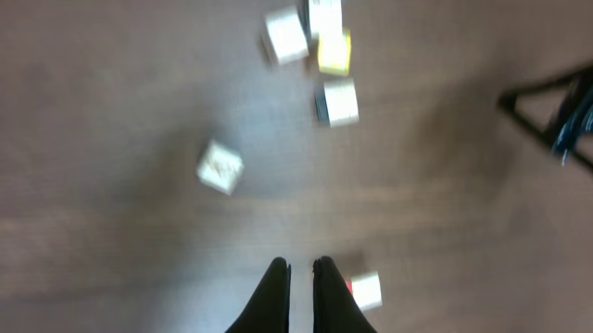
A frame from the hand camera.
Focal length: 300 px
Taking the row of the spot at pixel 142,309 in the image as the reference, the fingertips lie above it.
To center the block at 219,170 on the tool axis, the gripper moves 66 millimetres left and 44 millimetres down.
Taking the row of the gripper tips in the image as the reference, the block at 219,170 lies above it.
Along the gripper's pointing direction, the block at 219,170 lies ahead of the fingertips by 159 millimetres.
